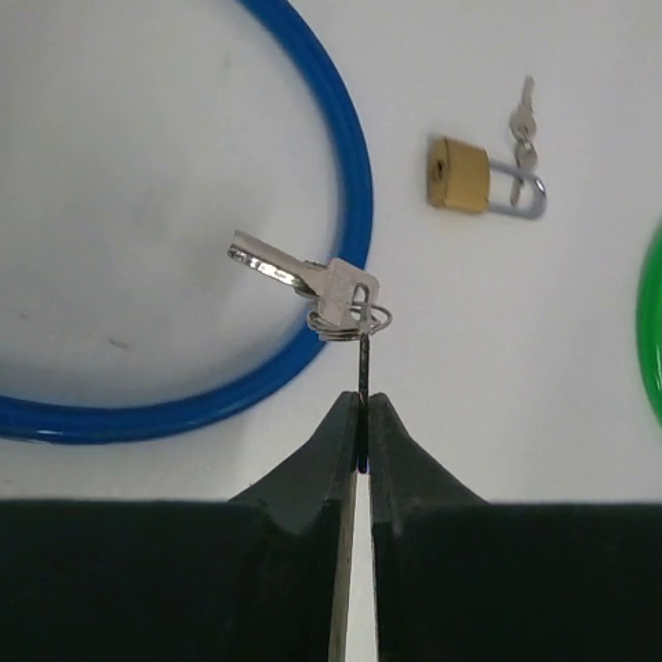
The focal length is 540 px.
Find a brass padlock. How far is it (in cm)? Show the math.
Pixel: (458, 166)
Edge pixels: (481, 213), (490, 158)
Apparent span = sqrt((490 - 481)**2 + (213 - 158)**2) = 56 px
Physical span ~ 2.5 cm
Depth = focal length * physical span / apparent span = 540 * 2.5 / 56 = 24.1 cm
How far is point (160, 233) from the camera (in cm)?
18.1
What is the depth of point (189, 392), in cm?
18.5
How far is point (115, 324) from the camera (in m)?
0.173
